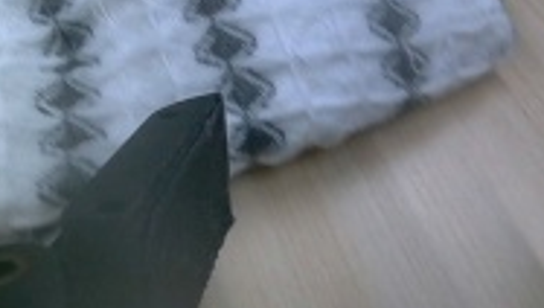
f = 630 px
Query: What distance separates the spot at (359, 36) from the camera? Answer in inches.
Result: 5.1 in
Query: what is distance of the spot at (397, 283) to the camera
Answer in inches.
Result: 5.2 in
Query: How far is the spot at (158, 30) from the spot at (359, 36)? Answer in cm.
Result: 4.2 cm
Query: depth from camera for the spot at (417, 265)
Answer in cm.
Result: 13.2 cm
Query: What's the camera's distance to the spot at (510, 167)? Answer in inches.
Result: 5.4 in
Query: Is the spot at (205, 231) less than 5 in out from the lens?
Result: yes
